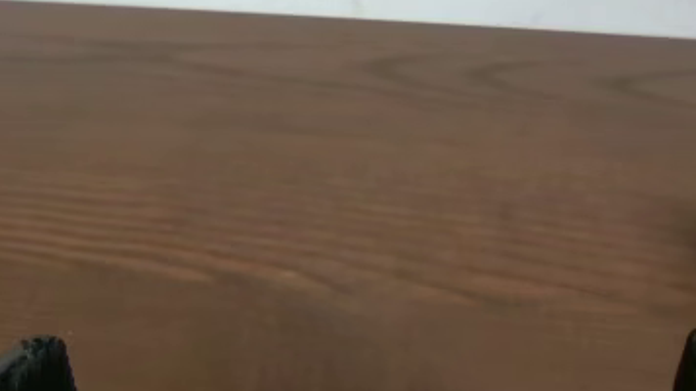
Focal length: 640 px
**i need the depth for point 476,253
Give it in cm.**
35.7 centimeters

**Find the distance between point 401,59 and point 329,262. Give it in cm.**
25.3 centimeters

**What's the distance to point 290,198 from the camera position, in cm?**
39.3 centimeters

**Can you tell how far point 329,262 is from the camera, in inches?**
13.7 inches

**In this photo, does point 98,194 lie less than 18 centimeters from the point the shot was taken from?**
No

